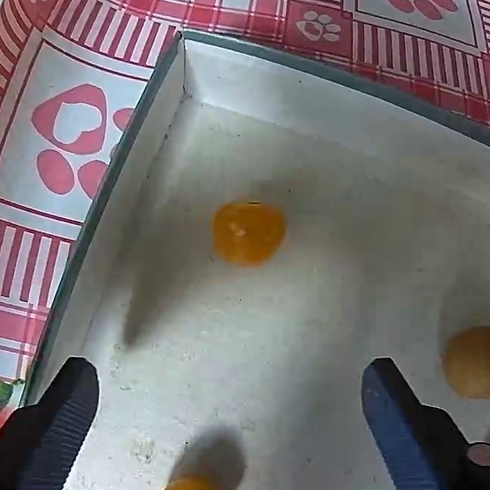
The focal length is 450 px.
To approach the orange fruit at (x=247, y=230) from the side facing the pale fruit at (x=480, y=358), do I come in from the left or right, in the camera view?
right

To make space for a caption beside the orange fruit at (x=247, y=230), away from the pale fruit at (x=480, y=358), should the image be padded on the right or left edge?
left

After a left-right mirror of this image, would the part of the white tray at (x=425, y=226) sit in the right or left half?
left

